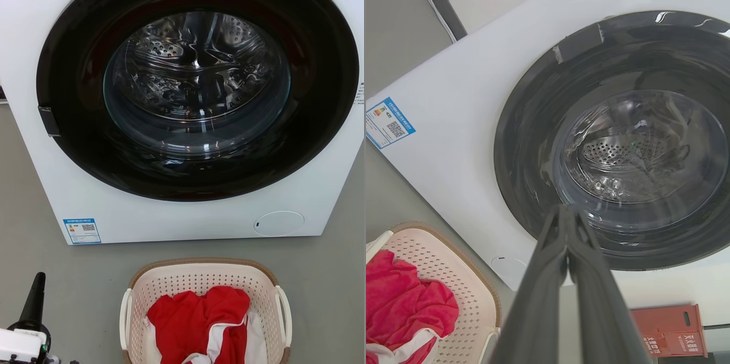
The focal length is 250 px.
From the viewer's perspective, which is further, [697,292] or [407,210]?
[697,292]

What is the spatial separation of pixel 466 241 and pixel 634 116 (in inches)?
19.42

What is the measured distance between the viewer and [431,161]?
0.51m

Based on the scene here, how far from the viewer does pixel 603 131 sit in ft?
1.42

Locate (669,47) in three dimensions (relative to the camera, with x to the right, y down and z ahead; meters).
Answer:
(0.152, -0.170, 0.302)

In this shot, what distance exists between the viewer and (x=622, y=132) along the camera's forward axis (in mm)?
432

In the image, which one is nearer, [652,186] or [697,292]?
[652,186]

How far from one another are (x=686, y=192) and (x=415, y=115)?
52.8cm

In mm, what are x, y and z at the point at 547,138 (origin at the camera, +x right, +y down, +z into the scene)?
(-1, -73, 423)

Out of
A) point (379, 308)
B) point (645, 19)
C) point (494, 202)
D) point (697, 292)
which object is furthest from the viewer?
point (697, 292)

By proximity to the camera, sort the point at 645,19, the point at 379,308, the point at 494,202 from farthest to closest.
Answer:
1. the point at 494,202
2. the point at 379,308
3. the point at 645,19

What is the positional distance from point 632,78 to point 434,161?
393mm

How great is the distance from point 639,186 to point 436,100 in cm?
40.8

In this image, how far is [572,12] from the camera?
1.028ft

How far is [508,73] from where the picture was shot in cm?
37.3

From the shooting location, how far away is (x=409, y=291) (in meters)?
0.43

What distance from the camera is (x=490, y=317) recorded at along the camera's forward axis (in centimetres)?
48.7

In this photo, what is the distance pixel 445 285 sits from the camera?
1.609ft

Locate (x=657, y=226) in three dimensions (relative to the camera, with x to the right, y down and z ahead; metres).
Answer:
(0.241, 0.098, 0.523)

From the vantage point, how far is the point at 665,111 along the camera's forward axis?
0.39 meters

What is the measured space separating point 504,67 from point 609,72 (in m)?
0.15

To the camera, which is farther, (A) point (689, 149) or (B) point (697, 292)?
(B) point (697, 292)

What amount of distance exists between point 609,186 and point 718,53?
29.1 cm
